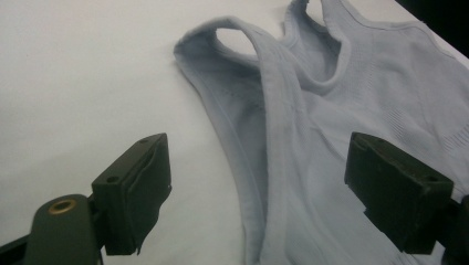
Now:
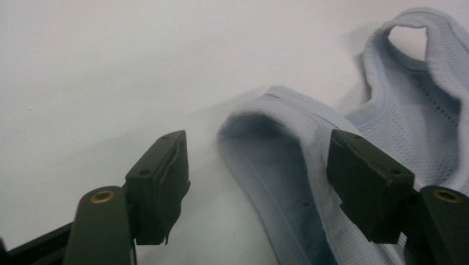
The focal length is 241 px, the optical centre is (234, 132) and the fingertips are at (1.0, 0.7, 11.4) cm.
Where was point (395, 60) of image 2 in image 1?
[310, 26]
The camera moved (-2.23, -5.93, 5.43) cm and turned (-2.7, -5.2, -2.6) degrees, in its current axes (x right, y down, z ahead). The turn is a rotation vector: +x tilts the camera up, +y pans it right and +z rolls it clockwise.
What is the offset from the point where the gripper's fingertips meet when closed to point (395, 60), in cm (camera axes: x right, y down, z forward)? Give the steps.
Match in image 1: (310, 26)
Lens distortion: small
Without the rotation = (310, 26) rotated by (2.7, 5.2, 2.6) degrees = (342, 12)
Parallax in x = 342 - 395 = -53 px
Pixels from centre = 342 - 234 = 108 px
Depth = (focal length * move right - pixels from centre * move ahead) / parallax = (241 * (-2.23) - 108 * 5.43) / (-53) = (-537.43 - 586.44) / (-53) = -1123.87 / (-53) = 21.2 cm
Right of the camera = (x - centre x) * depth / focal length = (395 - 234) * 21.2 / 241 = 14.2 cm
Down from the camera = (y - centre y) * depth / focal length = (60 - 132) * 21.2 / 241 = -6.3 cm
Offset = (right, down, depth) - fingertips = (14.2, -6.3, 21.2) - (1.0, 0.7, 11.4) = (13.2, -7.0, 9.8) cm
Between the fingers? no
